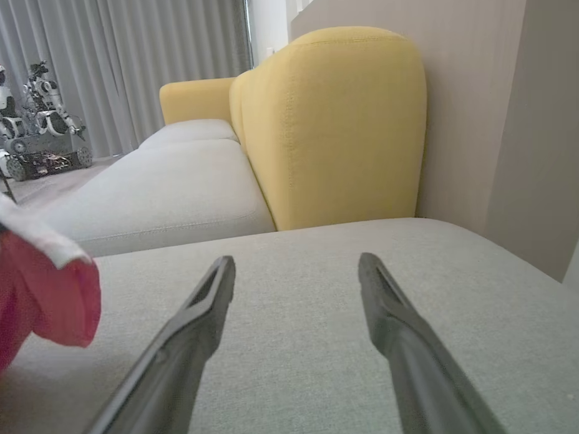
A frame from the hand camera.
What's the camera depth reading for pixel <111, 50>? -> Around 326.1 centimetres
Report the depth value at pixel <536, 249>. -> Around 58.4 centimetres
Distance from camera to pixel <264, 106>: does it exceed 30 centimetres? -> Yes
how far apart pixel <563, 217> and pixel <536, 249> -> Around 7.6 centimetres
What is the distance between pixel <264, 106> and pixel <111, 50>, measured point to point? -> Around 343.0 centimetres
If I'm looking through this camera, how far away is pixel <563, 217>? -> Around 57.3 centimetres
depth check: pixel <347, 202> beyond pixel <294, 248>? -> Yes
